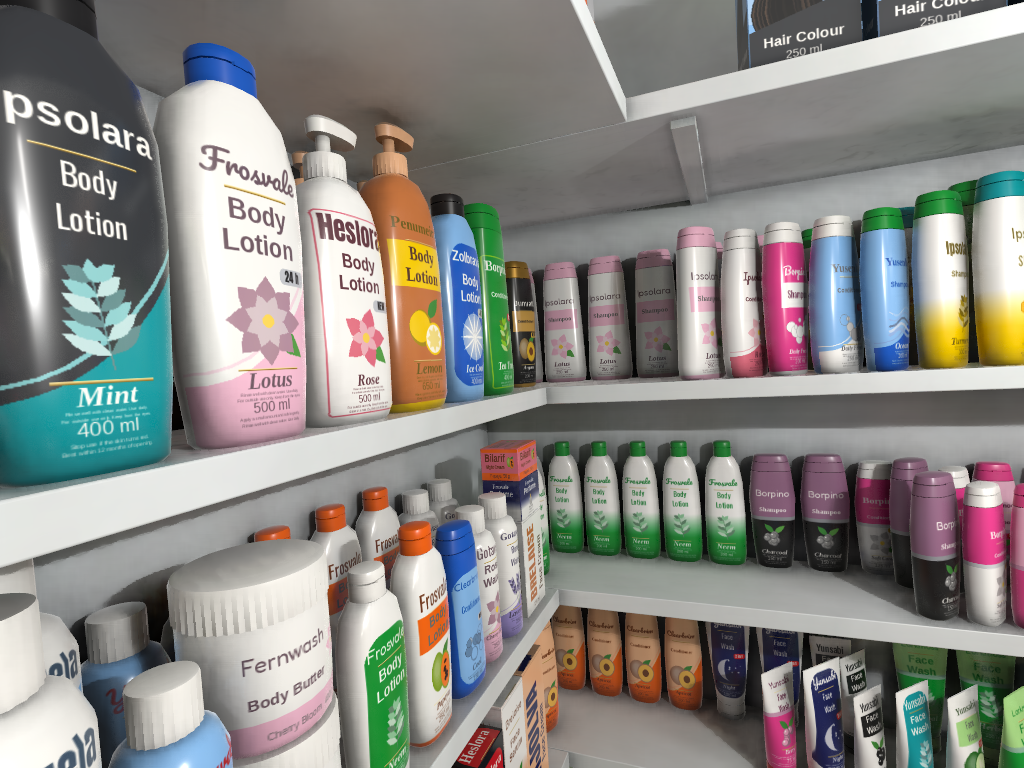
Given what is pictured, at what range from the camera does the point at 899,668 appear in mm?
724

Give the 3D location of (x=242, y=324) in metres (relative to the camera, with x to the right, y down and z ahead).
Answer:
(-0.146, -0.032, 0.293)

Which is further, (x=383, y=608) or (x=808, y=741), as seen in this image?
(x=808, y=741)

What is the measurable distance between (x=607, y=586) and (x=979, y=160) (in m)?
0.73

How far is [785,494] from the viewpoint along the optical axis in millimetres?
756

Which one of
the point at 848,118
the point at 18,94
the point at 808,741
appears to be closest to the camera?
the point at 18,94

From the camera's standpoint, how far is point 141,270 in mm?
243

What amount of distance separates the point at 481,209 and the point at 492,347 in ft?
0.51

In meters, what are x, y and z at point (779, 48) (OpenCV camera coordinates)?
(0.239, -0.299, 0.483)

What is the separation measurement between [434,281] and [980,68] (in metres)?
0.51

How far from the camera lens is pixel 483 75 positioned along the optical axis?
1.400 feet

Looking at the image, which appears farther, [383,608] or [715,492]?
[715,492]

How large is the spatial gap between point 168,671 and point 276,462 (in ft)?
0.37

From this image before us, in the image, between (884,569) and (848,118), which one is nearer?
(848,118)

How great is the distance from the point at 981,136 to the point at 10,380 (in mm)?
895

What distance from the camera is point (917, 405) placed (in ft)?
2.37

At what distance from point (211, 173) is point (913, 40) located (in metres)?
0.54

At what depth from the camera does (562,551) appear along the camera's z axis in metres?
0.88

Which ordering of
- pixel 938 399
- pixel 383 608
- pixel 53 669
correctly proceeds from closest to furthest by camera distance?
pixel 53 669, pixel 383 608, pixel 938 399

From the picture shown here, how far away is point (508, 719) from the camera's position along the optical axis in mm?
588

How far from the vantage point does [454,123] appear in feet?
1.67

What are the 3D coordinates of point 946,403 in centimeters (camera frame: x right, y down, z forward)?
(57.0, 2.6, 71.1)

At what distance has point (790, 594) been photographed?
26.90 inches
